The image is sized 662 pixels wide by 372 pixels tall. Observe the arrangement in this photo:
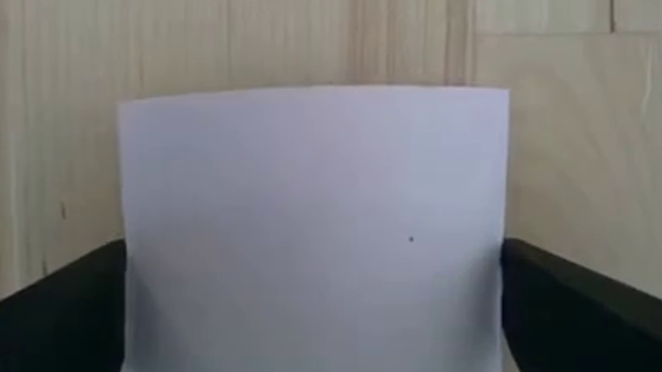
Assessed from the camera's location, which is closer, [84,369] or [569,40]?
[84,369]

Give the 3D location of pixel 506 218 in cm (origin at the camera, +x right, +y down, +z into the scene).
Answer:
(3.3, 0.6, 11.0)

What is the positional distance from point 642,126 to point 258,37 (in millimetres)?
74

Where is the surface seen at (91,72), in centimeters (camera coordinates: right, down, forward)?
(-4.4, -2.1, 9.9)

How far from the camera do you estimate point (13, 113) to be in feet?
0.320

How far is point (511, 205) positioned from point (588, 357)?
32 millimetres

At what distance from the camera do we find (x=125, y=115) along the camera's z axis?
3.72 inches

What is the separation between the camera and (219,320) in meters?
0.093

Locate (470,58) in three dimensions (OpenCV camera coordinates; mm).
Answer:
(25, -24, 107)

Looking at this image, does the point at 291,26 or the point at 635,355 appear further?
the point at 291,26

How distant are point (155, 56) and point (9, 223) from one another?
0.041 metres

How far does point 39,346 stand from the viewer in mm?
64

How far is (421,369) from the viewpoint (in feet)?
0.323

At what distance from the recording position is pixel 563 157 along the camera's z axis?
0.363 ft

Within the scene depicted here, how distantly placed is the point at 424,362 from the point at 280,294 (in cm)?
2.8

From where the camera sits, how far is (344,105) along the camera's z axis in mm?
88

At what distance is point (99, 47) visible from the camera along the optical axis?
98 mm

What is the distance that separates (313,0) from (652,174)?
0.237 ft

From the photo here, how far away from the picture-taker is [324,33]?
0.103 m
